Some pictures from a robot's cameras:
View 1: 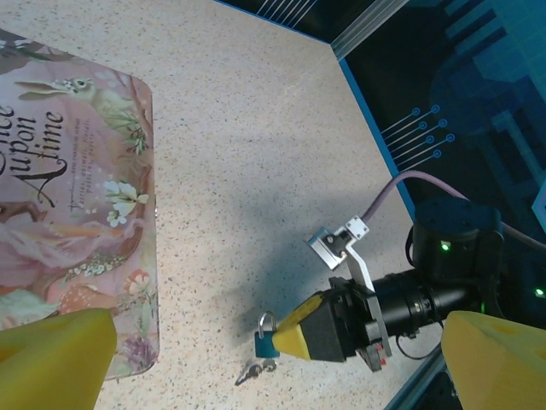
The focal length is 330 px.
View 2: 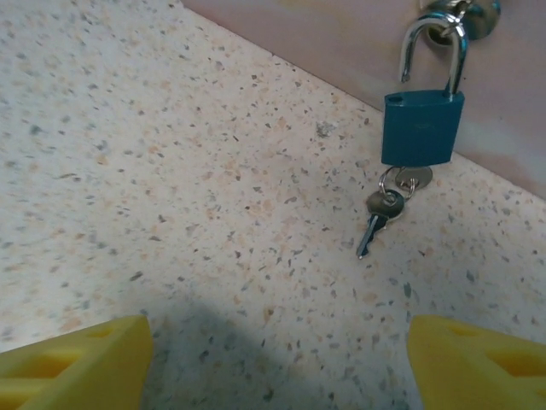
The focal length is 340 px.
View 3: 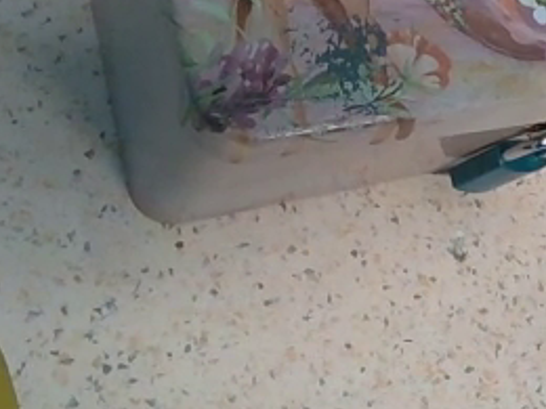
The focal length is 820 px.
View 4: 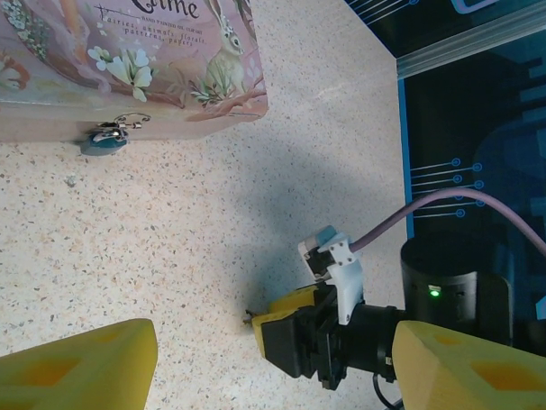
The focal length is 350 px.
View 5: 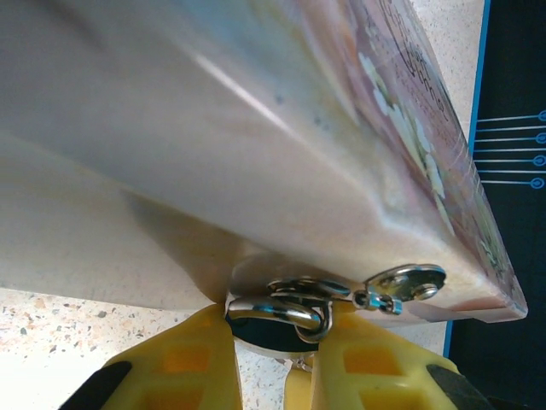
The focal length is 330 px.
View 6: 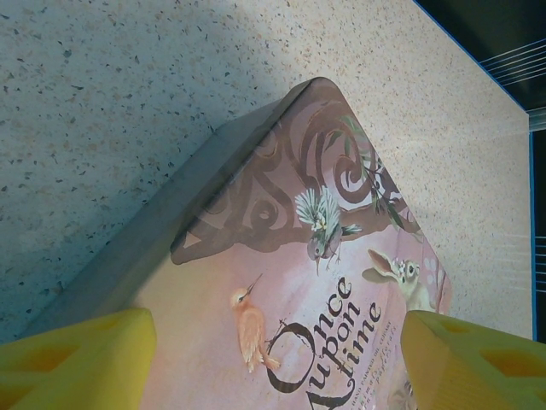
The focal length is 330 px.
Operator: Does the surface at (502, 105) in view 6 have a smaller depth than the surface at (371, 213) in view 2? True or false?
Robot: false
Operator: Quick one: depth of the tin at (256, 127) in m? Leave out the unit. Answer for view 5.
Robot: 0.04
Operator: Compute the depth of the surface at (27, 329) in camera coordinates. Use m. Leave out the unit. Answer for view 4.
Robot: 0.22
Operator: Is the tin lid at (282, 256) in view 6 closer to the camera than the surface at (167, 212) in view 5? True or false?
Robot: false
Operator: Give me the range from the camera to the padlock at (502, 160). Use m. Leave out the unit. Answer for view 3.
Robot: 0.26
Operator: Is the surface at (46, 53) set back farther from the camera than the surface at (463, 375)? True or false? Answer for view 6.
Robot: true
